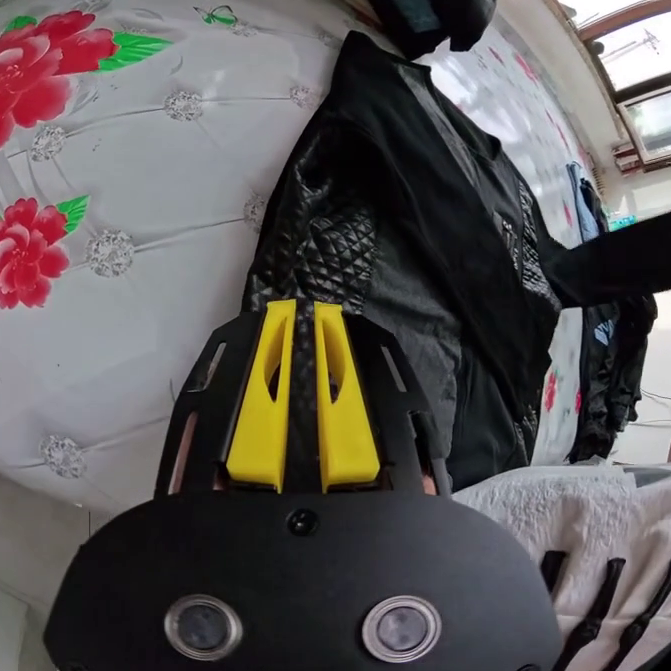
(1) Nearer to camera: pixel (466, 173), or pixel (470, 525)?
Solution: Pixel (470, 525)
(2) Give me the range from the camera to pixel (184, 187).
Solution: 159 millimeters
(3) In this picture, how far from the camera is pixel (487, 455)?
Solution: 302 millimeters
(4) How far from pixel (184, 187) is pixel (487, 455)?
Solution: 408 millimeters
(5) I need to know if pixel (476, 258) is closer than 700 millimeters to the camera. True or false?
Solution: True
(6) What depth does the camera see pixel (108, 247) at?
Solution: 136 millimeters
(7) how far apart pixel (462, 295) and pixel (466, 173)
Solution: 163 millimeters
